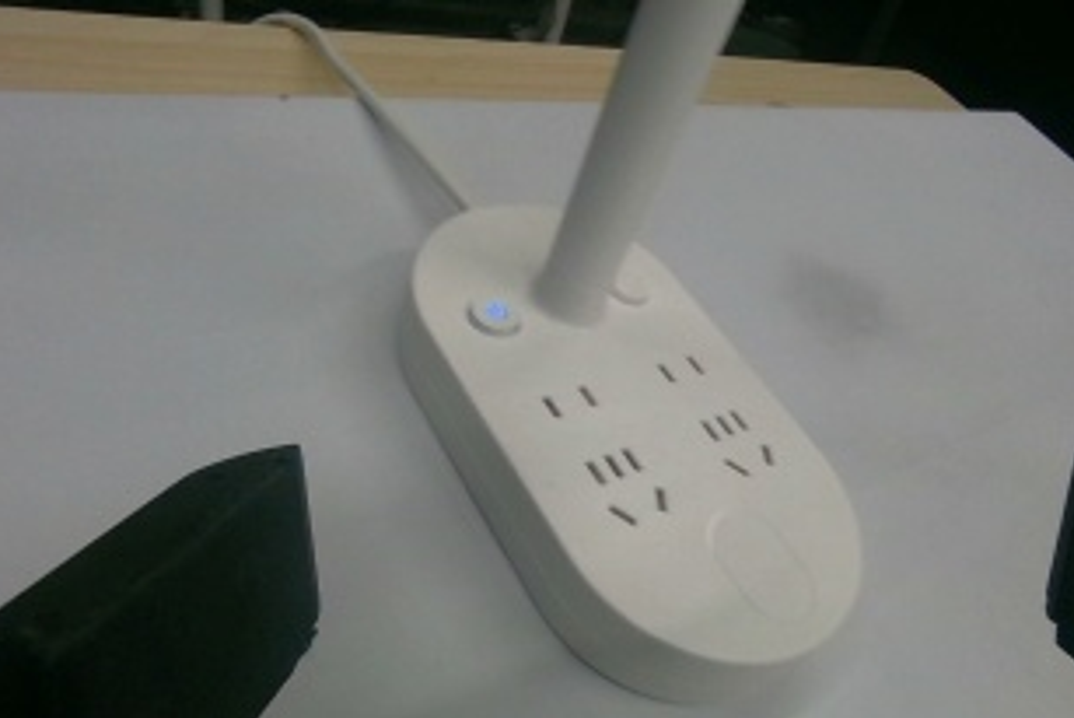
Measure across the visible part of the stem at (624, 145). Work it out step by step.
Real span ≈ 1.9 cm
Opposite edges: (597, 133), (664, 164)
Span in the image = √((664 - 597)² + (164 - 133)²) = 74 px
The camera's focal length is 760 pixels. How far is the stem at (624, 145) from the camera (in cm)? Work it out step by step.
Distance from the camera = focal length × real span / span in the image = 760 × 1.9 / 74 = 19.5 cm
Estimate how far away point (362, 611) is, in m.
0.20
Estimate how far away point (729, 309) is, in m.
0.33
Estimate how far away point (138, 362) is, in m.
0.22
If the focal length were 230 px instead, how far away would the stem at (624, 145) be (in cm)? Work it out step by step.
Distance from the camera = focal length × real span / span in the image = 230 × 1.9 / 74 = 5.9 cm
